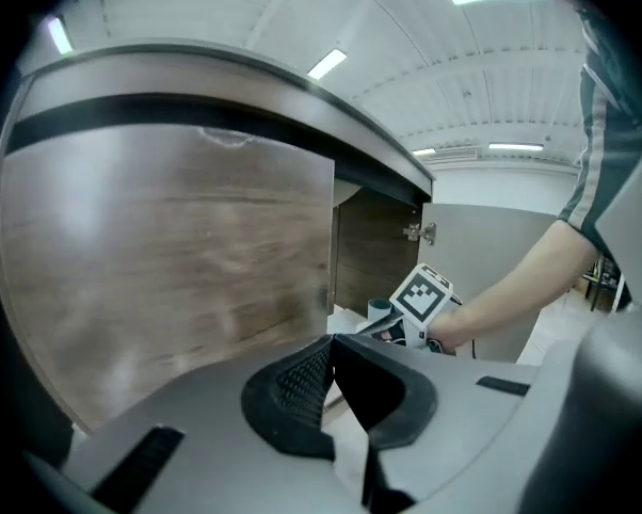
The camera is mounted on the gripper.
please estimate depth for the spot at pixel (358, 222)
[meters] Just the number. 0.640
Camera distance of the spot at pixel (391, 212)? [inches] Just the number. 20.2
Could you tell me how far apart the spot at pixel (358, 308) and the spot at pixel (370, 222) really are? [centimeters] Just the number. 38.0
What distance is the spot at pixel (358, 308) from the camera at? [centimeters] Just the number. 68.9
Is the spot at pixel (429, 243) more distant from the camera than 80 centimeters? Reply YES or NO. NO
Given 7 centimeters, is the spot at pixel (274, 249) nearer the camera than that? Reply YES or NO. NO
